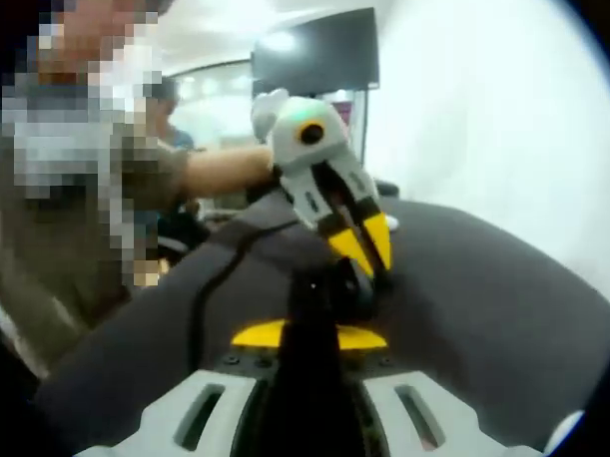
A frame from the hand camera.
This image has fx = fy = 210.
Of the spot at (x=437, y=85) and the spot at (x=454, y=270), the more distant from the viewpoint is the spot at (x=437, y=85).
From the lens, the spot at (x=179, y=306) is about 12.9 cm away.
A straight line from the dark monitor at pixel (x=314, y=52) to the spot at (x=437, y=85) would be 60.8 cm long.
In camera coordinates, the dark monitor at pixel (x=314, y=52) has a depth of 61.8 cm.
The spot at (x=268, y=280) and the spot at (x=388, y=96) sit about 176.1 cm from each other.
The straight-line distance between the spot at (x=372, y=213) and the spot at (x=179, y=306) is 18.0 cm.
